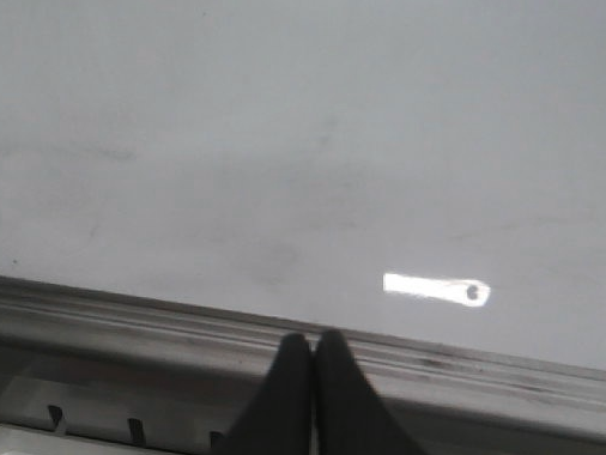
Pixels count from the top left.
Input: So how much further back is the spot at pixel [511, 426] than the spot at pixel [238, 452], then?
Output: Approximately 0.10 meters.
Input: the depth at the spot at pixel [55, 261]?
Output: Approximately 0.19 meters.
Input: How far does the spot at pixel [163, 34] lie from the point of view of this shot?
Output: Approximately 0.19 meters.
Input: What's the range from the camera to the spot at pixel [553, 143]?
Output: Approximately 0.17 meters.
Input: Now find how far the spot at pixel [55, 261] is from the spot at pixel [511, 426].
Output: Approximately 0.15 meters.
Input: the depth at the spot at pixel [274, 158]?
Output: Approximately 0.18 meters.
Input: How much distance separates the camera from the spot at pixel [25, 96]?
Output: Approximately 0.19 meters.
